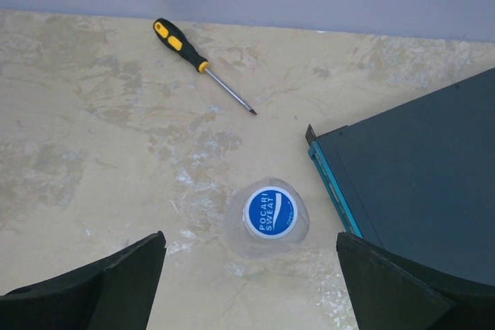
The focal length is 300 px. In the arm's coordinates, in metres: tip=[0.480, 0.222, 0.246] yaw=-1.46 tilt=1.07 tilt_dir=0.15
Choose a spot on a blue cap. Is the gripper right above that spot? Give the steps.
Blue cap: at (271, 205)
Going straight down, the gripper lands at: (264, 259)
Gap right in the picture ≈ 0.010 m
Gap up in the picture ≈ 0.020 m
Picture right, in the arm's axes = (cos(yaw), sin(yaw)) = (cos(-1.46), sin(-1.46)) = (0.111, -0.994)
Picture up, in the arm's axes = (-sin(yaw), cos(yaw)) = (0.994, 0.111)
Move = gap right × picture right + gap up × picture up = 0.010 × (0.111, -0.994) + 0.020 × (0.994, 0.111) = (0.021, -0.008) m
Goal = tip + move = (0.480, 0.222) + (0.021, -0.008) = (0.501, 0.214) m
Length of the move = √(0.021² + (-0.008)²) = 0.022 m
Lined up (within 0.02 m)? 0.022 ≥ 0.02, so no
